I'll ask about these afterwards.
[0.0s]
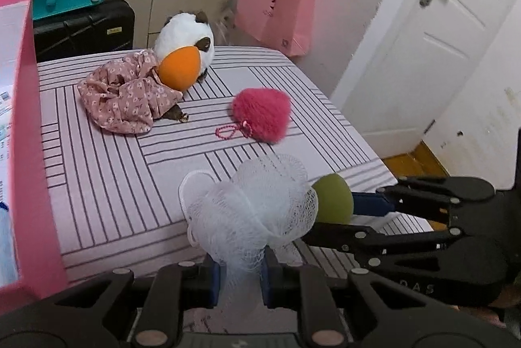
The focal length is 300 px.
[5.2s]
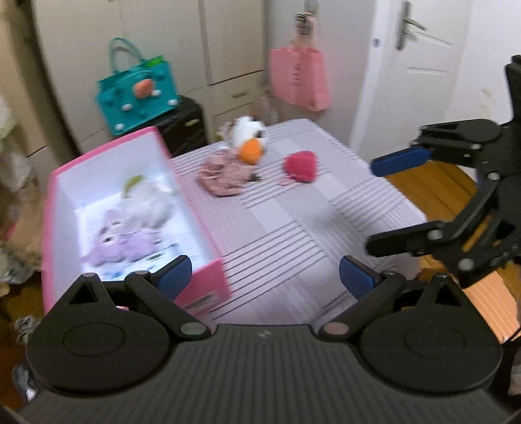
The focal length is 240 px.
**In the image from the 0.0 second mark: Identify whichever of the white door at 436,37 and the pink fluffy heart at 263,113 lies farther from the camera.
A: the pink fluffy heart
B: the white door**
B

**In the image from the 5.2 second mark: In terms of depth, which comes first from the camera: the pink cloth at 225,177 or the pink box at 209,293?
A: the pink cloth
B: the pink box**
B

